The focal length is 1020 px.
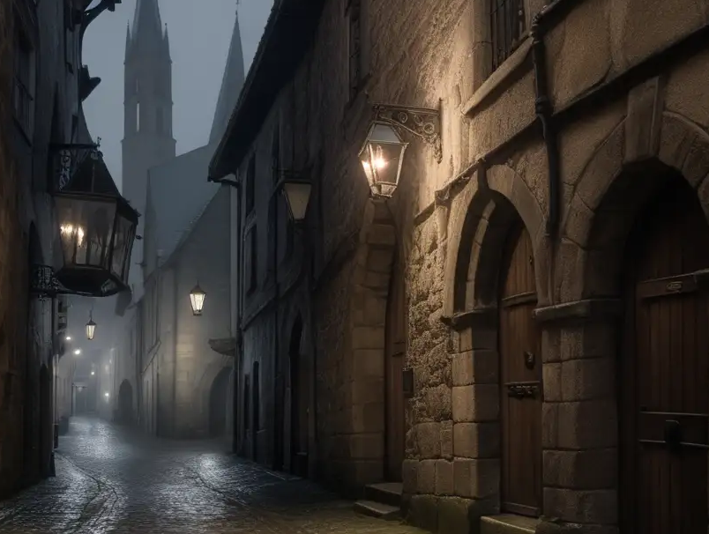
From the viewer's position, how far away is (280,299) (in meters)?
17.4

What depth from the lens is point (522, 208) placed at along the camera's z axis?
686 cm

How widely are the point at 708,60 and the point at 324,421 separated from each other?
9306mm

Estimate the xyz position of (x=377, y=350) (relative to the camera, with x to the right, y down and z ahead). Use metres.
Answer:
(0.27, 0.96, 11.72)

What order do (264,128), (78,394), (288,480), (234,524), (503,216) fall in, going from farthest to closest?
1. (78,394)
2. (264,128)
3. (288,480)
4. (234,524)
5. (503,216)

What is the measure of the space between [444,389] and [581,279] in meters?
2.84

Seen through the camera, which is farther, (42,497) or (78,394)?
(78,394)

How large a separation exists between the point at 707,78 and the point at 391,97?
576cm

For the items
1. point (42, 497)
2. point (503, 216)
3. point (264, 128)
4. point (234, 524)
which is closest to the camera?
point (503, 216)

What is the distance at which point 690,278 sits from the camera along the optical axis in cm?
535

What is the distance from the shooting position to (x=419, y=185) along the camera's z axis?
9.53 metres

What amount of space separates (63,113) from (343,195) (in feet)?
23.9

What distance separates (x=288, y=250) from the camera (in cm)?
1686

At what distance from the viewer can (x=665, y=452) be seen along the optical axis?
5510 millimetres

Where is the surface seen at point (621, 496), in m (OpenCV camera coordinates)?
(1.51, 1.31, 5.85)

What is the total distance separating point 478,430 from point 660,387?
2371 mm

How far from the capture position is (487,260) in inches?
313

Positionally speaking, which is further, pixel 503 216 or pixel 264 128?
pixel 264 128

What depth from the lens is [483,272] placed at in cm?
797

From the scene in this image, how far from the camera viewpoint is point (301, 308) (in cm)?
1534

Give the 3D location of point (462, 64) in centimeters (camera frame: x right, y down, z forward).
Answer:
(86, -162, 828)

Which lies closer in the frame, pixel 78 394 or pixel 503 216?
pixel 503 216

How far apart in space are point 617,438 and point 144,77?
2555 inches
